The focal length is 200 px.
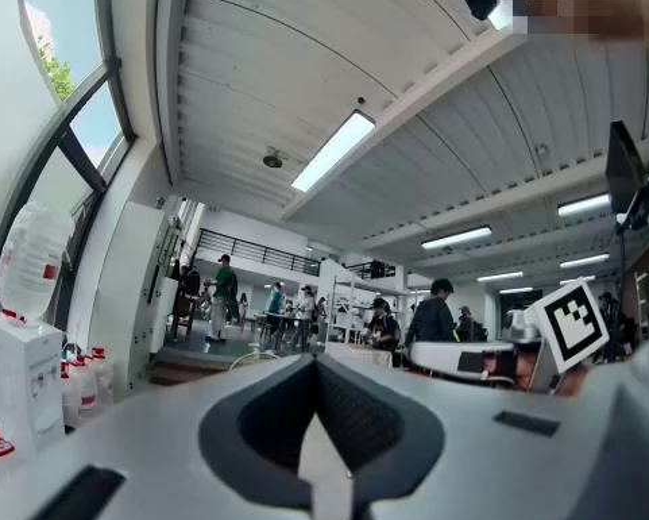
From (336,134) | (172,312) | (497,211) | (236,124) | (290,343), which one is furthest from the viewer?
(290,343)

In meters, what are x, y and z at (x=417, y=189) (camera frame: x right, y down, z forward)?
(1.273, -0.953, 2.581)

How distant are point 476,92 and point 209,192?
360.8cm

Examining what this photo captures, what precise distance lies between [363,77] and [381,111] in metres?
0.36

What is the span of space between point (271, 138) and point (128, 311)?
2220 millimetres

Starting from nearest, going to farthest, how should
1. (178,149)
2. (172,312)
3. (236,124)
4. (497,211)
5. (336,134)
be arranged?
1. (336,134)
2. (236,124)
3. (178,149)
4. (497,211)
5. (172,312)

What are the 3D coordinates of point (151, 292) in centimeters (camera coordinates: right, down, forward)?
(-175.4, 33.8, 169.0)

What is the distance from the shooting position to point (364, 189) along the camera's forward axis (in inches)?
108.18

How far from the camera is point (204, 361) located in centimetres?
250.6

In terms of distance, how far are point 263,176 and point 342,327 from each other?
277.9 centimetres

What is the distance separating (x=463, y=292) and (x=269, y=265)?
547.9cm

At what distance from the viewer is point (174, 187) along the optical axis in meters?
2.71

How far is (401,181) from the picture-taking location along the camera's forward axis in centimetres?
246.6

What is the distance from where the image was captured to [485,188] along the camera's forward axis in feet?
7.40

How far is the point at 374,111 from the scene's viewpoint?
156.6 centimetres

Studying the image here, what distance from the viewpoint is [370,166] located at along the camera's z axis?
2.29 meters

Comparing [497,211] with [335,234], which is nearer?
[497,211]

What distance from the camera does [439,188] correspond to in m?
2.46

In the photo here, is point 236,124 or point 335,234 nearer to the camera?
point 236,124

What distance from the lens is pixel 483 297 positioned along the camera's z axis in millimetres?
4690

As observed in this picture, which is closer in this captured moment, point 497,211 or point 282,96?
point 282,96

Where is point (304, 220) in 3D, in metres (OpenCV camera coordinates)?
(-0.382, -0.744, 3.813)

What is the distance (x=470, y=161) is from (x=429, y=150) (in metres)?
0.52
